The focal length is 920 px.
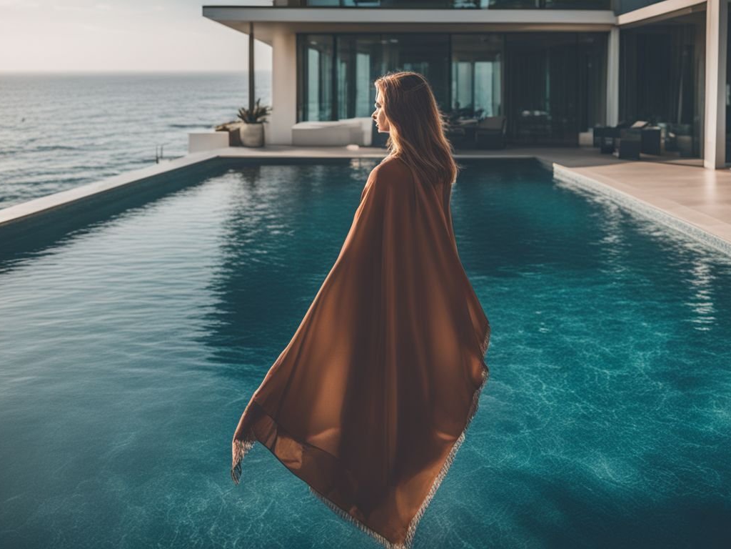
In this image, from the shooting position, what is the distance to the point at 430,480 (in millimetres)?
2989

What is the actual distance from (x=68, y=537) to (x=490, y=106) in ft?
71.2

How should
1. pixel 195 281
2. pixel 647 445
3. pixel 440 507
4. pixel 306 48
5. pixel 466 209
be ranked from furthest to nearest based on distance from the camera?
pixel 306 48
pixel 466 209
pixel 195 281
pixel 647 445
pixel 440 507

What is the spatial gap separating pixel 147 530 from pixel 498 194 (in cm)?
1136

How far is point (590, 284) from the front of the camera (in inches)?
316

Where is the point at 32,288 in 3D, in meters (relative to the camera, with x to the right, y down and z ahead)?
(-2.87, 0.12, 7.98)

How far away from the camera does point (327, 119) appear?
24.1 metres

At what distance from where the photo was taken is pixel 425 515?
3550 millimetres

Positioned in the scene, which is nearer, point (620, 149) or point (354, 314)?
point (354, 314)

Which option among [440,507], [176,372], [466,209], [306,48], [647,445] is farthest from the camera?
[306,48]

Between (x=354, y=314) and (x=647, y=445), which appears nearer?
(x=354, y=314)

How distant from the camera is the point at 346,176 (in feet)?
55.2

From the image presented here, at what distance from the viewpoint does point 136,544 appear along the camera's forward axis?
335cm

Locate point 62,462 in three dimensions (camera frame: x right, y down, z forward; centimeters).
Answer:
(-136, 84, 415)

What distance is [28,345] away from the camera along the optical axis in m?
6.18

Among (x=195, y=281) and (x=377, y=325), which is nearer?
(x=377, y=325)

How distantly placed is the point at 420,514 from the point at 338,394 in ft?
1.53

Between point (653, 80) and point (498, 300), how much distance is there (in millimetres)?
15492

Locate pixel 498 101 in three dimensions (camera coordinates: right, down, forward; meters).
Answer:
(3.45, -4.48, 23.87)

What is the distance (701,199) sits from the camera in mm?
12066

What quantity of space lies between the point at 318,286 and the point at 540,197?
264 inches

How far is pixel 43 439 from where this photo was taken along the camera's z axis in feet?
14.6

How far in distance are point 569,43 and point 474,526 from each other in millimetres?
22046
